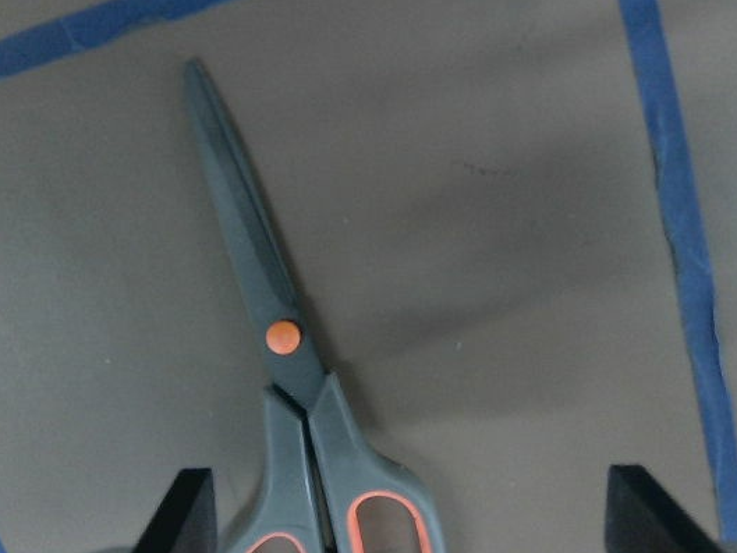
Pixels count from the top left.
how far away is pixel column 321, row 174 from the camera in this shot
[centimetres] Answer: 18.5cm
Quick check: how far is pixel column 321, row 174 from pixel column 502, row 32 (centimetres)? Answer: 6.3cm
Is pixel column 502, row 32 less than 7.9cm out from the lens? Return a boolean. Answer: false
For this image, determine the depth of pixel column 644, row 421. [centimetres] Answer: 20.2cm
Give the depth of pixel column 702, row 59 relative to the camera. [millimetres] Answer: 178mm
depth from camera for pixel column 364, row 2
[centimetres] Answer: 17.7cm
